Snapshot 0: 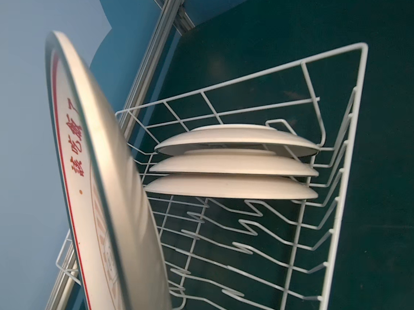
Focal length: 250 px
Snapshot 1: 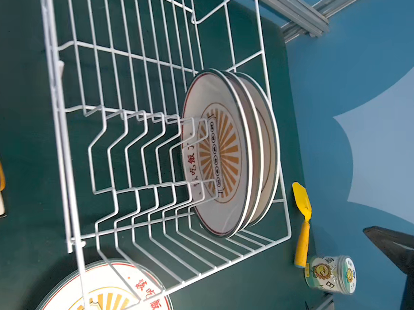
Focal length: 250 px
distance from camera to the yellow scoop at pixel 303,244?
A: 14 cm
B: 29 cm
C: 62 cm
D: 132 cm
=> C
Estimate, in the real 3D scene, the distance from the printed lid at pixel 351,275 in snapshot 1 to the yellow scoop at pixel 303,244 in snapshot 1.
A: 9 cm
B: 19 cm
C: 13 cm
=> C
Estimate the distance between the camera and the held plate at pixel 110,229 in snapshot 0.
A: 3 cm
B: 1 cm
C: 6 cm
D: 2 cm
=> C
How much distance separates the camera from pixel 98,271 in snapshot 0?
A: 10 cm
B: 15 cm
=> B
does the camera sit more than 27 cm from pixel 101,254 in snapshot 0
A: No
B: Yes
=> A
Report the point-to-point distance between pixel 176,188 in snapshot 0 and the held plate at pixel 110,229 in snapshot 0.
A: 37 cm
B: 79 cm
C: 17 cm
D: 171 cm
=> C
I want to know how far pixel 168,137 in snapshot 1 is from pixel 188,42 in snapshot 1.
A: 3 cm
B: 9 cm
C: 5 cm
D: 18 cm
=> D
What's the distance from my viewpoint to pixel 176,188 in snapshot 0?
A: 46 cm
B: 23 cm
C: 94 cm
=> B
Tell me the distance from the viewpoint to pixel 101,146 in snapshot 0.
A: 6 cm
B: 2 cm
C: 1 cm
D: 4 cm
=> A
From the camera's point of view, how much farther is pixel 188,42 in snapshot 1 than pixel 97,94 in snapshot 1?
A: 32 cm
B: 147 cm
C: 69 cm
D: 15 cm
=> D
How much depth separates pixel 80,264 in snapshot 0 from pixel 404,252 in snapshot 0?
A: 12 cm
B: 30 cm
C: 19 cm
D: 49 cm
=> A
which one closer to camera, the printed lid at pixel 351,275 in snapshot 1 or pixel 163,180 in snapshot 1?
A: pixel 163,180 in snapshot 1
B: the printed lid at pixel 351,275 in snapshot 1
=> A
